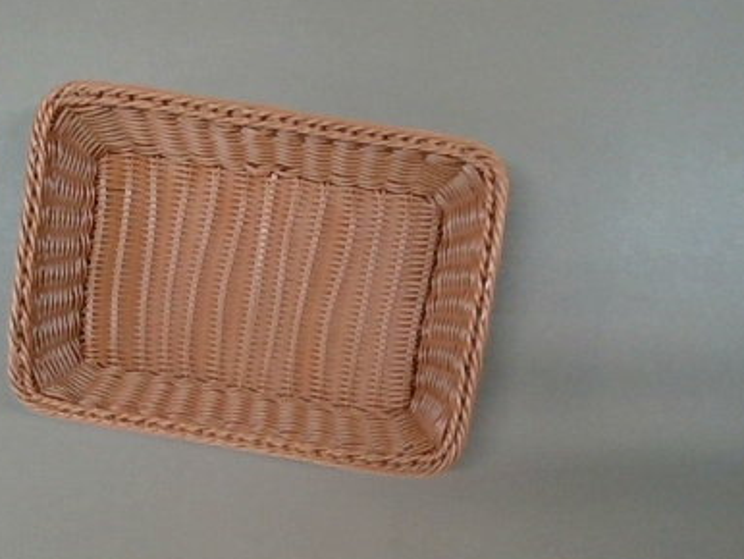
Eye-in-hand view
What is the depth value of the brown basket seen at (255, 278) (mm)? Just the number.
599

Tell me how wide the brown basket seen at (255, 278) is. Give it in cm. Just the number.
34.4

